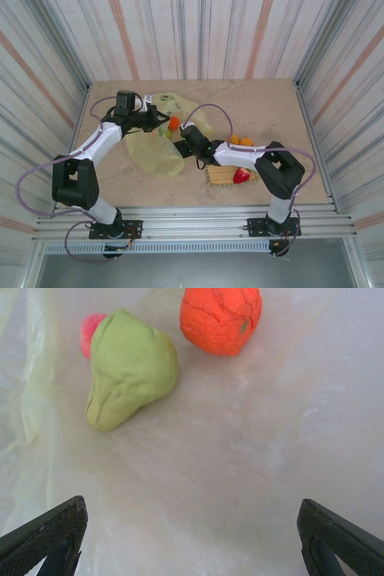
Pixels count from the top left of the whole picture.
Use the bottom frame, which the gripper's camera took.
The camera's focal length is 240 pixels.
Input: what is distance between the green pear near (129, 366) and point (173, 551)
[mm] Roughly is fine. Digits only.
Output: 128
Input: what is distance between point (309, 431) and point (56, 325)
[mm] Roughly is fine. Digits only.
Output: 274
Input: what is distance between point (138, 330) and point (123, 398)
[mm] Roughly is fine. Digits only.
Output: 47
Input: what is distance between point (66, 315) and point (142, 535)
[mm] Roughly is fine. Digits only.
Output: 245
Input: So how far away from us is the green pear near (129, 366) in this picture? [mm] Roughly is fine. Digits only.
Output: 154
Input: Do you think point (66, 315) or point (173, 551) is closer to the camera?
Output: point (173, 551)
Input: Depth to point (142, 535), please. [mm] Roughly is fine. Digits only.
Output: 167
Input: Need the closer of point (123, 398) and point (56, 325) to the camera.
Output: point (123, 398)
